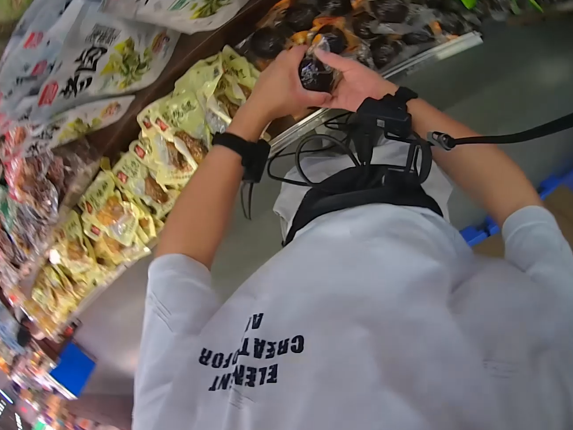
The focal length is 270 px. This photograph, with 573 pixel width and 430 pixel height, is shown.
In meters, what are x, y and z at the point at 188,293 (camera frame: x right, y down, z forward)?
(-0.102, 0.080, 0.260)

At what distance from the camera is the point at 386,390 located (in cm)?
13.7

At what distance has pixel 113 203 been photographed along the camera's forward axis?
0.660m

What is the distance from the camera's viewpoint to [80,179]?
0.565 metres

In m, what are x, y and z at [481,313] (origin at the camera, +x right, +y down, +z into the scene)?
(0.153, 0.073, 0.160)

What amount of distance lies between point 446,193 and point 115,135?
2.468 ft

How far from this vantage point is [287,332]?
0.203m

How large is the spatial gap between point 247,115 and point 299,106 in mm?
79

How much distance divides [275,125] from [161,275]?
47.0 cm

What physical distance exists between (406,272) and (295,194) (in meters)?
0.336

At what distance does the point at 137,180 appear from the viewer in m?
0.658

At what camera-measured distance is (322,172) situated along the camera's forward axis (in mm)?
566

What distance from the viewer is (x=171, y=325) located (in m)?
0.229

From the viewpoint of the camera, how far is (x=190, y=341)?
218 millimetres

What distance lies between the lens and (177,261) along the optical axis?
28.2 centimetres

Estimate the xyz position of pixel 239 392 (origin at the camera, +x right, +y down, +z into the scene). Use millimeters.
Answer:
(-34, 127, 163)
